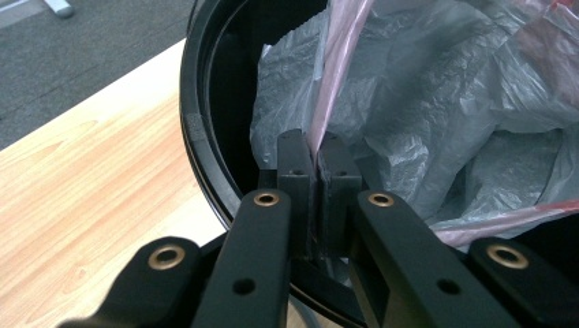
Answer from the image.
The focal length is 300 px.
### I want to know how far the point at 105,216 is from the camera. Answer in centimeters. Digits only.
36.2

### Give me the range from the camera to the point at 27,37. Answer in centimeters. Digits only.
122.4

### Say the depth of the point at 170,164. Answer in centimeters. Digits only.
39.9

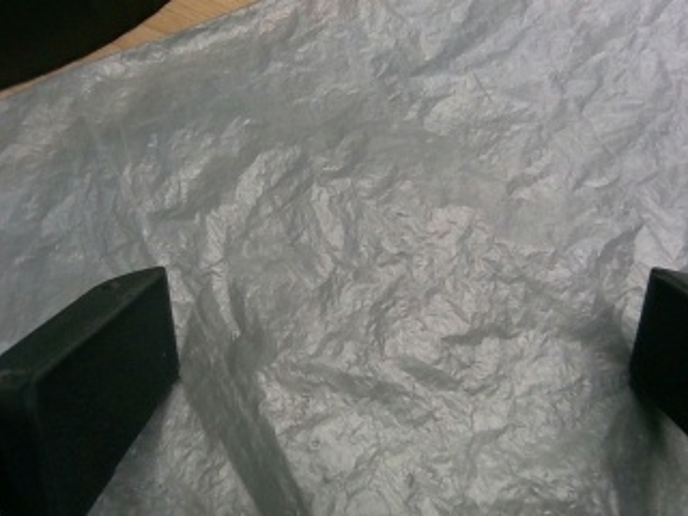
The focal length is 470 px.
### I want to know how far the point at 568,269 is from the camera. Answer in centimeters. Digits only.
10.3

### Give me the range from the camera to the point at 194,196. Answer in centimeters. Digits only.
11.5

### Say the depth of the point at 338,276. Answer in centimeters. Digits only.
10.4

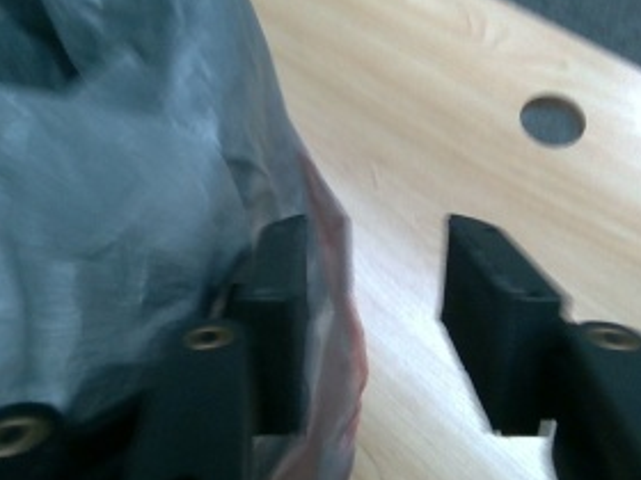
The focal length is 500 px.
### I want to know how far the point at 456,168 is from the camera. Answer in centimeters. Digits only.
37.7

### Give me the range from the camera to the point at 589,40. Answer in centimeters. Digits only.
116.7

### Say the depth of the point at 518,78. Answer in centimeters. Digits only.
40.2

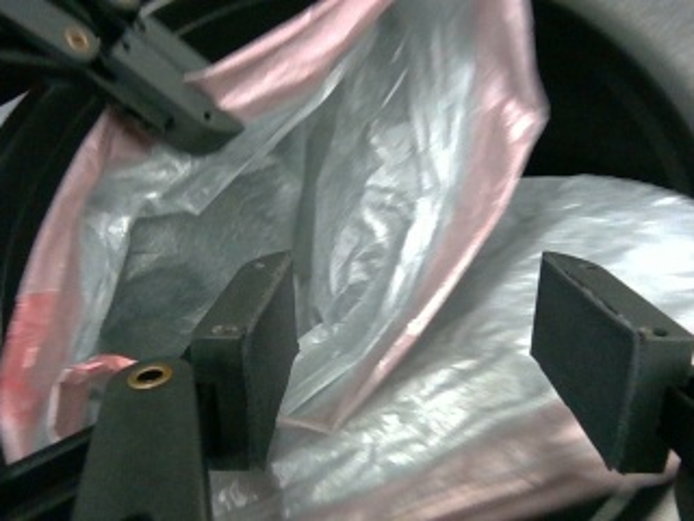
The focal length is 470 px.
### I want to know how far the point at 647,396 is from the camera. Answer in centimeters. Digits only.
6.7

### Give me the range from the camera to the point at 237,133. Answer in centimeters. Digits only.
14.6

### Say the depth of the point at 187,72. Answer in centimeters. Digits only.
14.0

